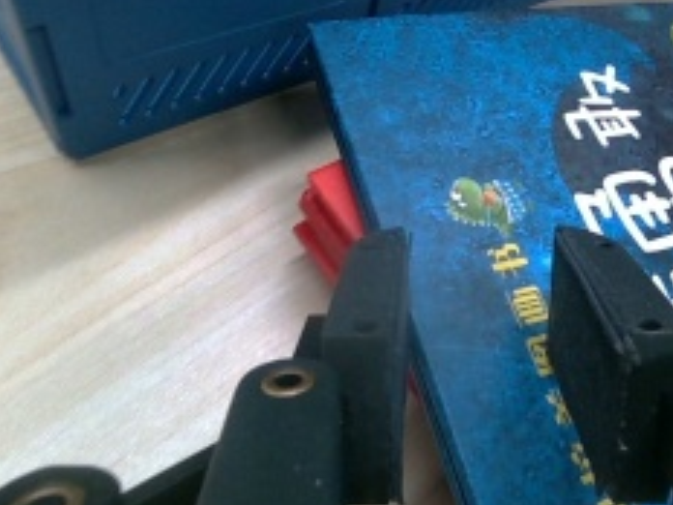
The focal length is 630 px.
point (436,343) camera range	92 millimetres
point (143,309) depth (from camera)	143 millimetres
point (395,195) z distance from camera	106 millimetres
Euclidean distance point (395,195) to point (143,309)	67 millimetres
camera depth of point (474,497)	81 millimetres
